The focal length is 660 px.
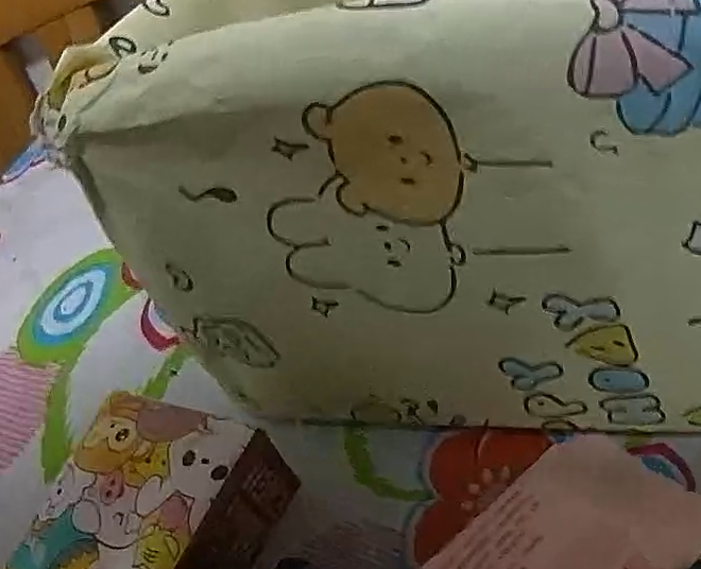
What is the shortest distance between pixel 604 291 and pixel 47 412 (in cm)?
17.7

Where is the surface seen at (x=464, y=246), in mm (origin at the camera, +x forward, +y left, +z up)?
(97, -17, 6)

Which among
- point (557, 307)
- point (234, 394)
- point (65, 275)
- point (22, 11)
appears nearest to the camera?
point (557, 307)

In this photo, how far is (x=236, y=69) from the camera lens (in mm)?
83

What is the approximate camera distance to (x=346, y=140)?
3.43 inches

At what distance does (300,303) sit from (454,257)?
3.0 centimetres

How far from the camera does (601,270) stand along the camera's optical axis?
94 mm

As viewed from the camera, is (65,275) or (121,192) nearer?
(121,192)

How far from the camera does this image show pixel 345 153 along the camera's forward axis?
0.293ft

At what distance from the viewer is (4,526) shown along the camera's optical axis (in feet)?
0.56

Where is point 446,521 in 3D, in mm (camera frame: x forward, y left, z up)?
(130, -19, -49)

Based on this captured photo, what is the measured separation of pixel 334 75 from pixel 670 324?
0.07m

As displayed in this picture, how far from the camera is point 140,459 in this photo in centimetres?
12.9

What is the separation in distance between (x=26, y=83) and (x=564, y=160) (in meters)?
0.83

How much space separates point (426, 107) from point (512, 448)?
3.31 inches

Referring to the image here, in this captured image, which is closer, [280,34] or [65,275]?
[280,34]

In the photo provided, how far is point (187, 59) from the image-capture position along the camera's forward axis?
8.5 centimetres

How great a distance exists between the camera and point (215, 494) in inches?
4.70

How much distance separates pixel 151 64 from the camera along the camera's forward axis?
8.7 cm

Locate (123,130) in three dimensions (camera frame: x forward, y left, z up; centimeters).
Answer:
(9.2, 3.4, 2.4)

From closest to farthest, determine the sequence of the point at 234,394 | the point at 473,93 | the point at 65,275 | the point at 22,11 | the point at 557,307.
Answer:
the point at 473,93
the point at 557,307
the point at 234,394
the point at 65,275
the point at 22,11

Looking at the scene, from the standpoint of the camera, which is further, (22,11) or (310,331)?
(22,11)

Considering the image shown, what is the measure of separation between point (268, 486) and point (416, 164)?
0.254 ft
